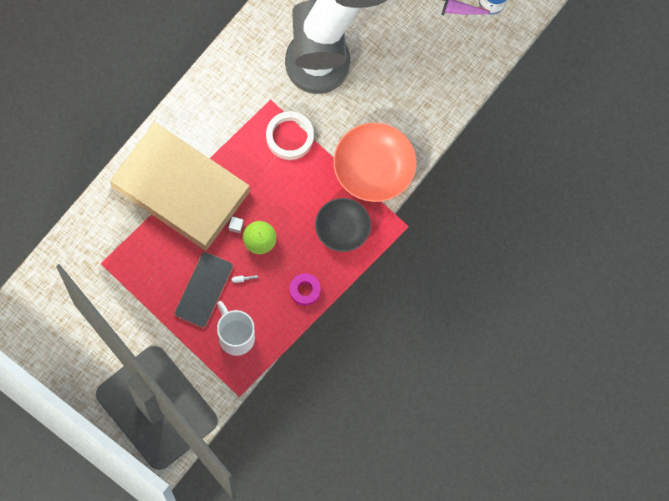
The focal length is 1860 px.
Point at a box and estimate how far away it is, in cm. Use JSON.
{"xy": [180, 185], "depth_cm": 389.9}
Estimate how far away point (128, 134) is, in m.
4.65
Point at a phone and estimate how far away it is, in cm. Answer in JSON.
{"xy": [203, 290], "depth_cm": 388.4}
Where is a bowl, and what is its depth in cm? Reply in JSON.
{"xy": [343, 225], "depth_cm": 393.3}
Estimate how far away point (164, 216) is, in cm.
388.1
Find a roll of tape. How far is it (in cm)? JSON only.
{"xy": [291, 118], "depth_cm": 397.7}
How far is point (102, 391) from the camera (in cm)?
382.2
